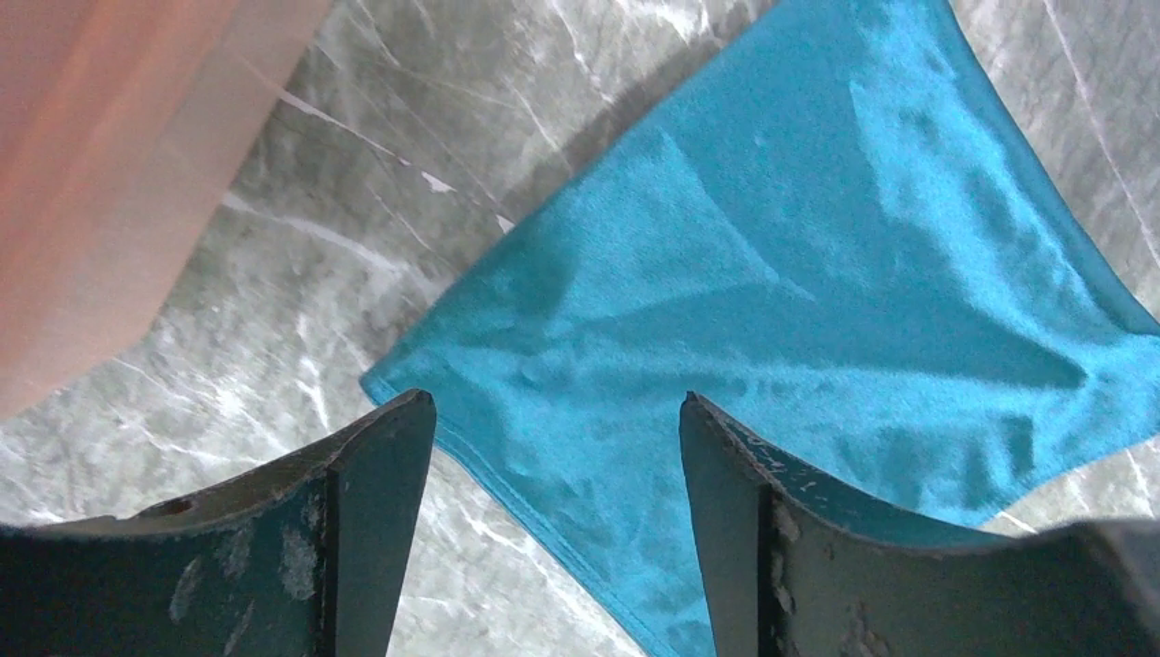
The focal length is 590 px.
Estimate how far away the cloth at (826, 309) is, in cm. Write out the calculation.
Real size ≈ 24.9 cm
Edges: (515, 514), (1041, 169)
Size in the image = √((1041 − 515)² + (514 − 169)²) = 629 px
Distance from the camera = focal length × real size ÷ size in the image = 590 × 24.9 ÷ 629 = 23.4 cm
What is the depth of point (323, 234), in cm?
20.2
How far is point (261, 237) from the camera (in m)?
0.199
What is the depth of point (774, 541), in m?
0.078
